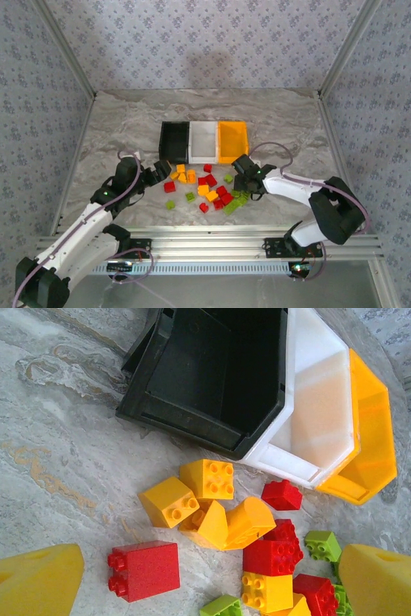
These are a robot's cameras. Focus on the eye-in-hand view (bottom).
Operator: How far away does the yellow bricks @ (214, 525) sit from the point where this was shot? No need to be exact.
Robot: 0.21m
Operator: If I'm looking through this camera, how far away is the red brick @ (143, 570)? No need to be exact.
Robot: 0.17m
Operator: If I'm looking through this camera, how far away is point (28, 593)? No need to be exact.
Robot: 0.07m
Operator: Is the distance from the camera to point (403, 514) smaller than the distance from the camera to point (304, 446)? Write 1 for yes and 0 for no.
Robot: 0
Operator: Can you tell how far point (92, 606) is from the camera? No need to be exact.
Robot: 0.18m
